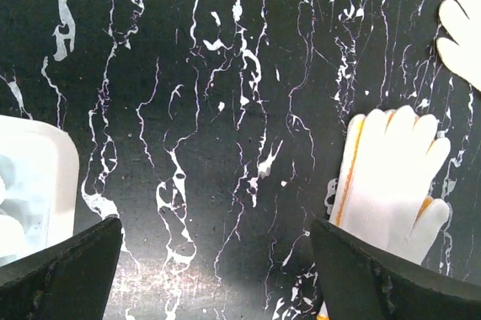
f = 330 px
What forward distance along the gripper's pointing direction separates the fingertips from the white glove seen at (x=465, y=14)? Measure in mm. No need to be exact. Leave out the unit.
292
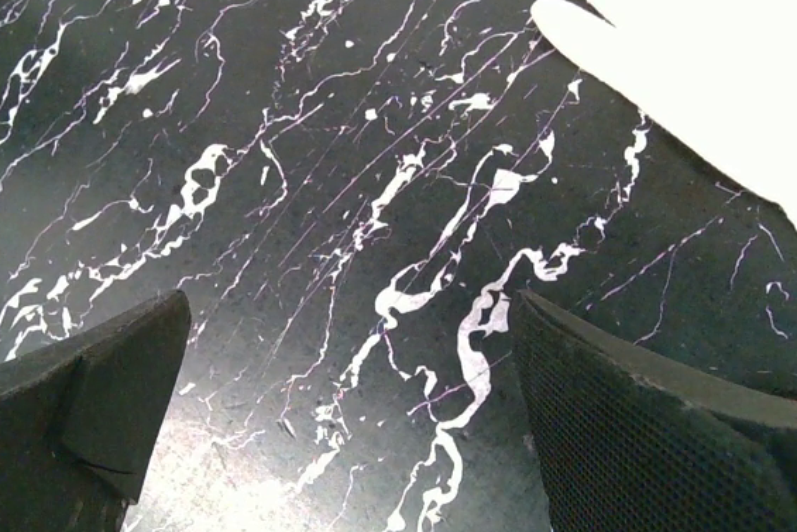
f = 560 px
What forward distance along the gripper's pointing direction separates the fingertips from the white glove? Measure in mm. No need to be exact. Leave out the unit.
151
